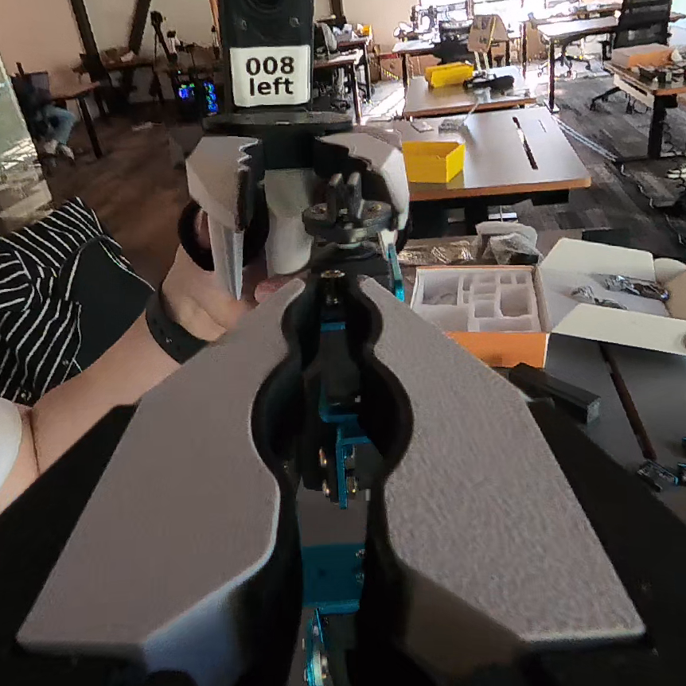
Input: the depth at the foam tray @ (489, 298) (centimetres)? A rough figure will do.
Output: Approx. 147cm
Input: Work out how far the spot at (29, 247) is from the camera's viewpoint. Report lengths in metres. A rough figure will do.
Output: Approx. 1.68m
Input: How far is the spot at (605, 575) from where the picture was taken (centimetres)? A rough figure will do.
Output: Approx. 7cm
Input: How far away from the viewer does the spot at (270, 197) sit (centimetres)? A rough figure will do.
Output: Approx. 28cm
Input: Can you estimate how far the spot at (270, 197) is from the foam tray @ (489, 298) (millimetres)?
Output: Approx. 1248mm
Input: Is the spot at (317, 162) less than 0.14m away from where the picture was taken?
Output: No
